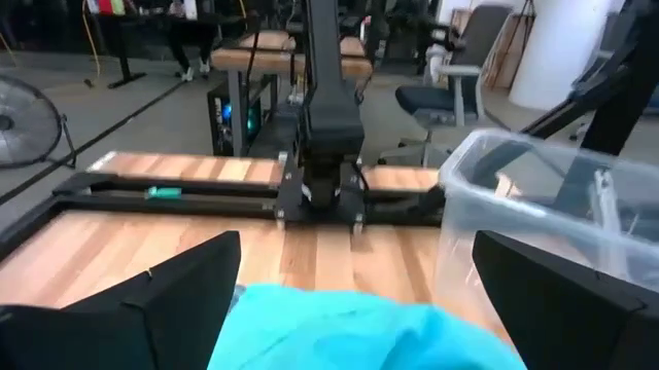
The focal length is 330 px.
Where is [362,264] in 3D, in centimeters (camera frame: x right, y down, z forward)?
(3.8, 9.4, 41.3)

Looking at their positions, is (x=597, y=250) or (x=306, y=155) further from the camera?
(x=306, y=155)

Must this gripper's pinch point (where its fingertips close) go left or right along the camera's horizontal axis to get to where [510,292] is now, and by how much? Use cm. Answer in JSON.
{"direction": "right", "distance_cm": 3.8}

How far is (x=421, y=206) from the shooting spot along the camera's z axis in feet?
1.58

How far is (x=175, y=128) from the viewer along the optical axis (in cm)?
299.1

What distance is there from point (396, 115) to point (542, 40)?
1.93 metres

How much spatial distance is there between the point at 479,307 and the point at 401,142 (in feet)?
7.90

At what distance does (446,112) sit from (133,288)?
7.295ft

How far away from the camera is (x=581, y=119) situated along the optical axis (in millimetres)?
425

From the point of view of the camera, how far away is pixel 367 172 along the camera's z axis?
2.027 feet

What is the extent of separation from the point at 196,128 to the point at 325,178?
112.91 inches

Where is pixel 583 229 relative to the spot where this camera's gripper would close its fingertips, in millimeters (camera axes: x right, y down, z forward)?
(176, 11, 134)

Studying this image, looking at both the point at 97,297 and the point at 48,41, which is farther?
the point at 48,41

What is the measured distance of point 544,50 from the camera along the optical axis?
3.62 metres

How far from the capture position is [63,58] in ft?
14.49

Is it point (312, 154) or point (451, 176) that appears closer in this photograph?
point (451, 176)

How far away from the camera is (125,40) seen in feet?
14.19

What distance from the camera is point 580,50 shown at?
3.26 meters

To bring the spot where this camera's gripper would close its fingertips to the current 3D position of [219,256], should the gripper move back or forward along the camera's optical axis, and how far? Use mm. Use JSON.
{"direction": "back", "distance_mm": 20}

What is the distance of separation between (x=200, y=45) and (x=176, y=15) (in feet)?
1.74

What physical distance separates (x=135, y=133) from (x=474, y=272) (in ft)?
10.38

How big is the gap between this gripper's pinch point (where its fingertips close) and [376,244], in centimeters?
34.5

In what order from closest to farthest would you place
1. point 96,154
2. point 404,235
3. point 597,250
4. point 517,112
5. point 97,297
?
1. point 97,297
2. point 597,250
3. point 404,235
4. point 96,154
5. point 517,112

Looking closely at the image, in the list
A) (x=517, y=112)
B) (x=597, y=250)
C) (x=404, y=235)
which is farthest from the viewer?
(x=517, y=112)

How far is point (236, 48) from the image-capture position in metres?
1.77

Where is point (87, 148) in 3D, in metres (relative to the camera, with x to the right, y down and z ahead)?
(-1.894, -0.310, 2.553)

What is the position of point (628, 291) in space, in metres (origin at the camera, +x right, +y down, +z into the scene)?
(0.060, 0.021, 0.066)
